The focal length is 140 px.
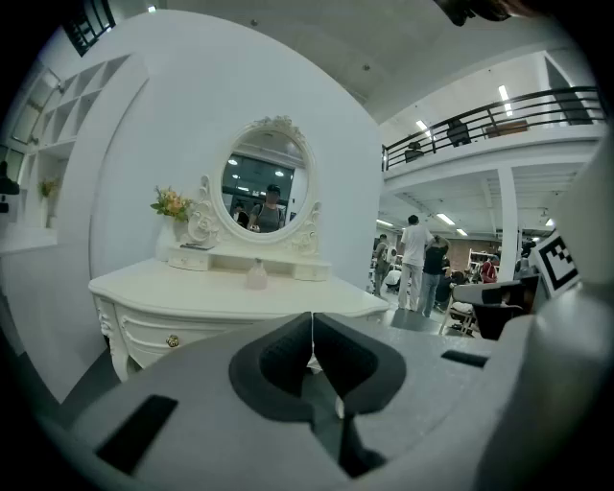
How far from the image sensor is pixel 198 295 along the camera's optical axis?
0.32 meters

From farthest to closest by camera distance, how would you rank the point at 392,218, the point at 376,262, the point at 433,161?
1. the point at 392,218
2. the point at 376,262
3. the point at 433,161

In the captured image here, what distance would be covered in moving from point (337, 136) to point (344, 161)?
0.587ft

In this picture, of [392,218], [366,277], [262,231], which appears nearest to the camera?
[262,231]

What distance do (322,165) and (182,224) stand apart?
80.0cm

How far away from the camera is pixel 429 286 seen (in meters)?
2.27

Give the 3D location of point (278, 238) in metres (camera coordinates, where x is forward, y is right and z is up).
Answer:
(0.716, -0.150, 0.028)

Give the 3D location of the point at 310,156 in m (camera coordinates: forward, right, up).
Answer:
(0.732, 0.010, 0.484)

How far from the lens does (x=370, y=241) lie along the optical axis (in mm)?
1006

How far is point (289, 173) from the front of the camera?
74.0 cm

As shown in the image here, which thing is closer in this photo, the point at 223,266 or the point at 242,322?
the point at 242,322

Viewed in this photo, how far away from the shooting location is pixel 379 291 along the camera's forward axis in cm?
318.3

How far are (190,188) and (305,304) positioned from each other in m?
0.70

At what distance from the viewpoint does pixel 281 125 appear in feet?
2.11

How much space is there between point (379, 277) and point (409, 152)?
3.05 m

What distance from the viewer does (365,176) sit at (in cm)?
93.7

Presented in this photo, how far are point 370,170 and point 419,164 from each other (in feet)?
7.37

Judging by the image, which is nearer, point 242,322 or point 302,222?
point 242,322

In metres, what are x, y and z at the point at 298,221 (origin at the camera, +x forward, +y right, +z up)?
(0.747, -0.051, 0.119)

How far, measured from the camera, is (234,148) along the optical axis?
59.8 cm

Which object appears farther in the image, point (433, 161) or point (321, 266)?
point (433, 161)

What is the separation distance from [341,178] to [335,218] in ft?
0.84

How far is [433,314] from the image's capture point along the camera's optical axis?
2.41 meters
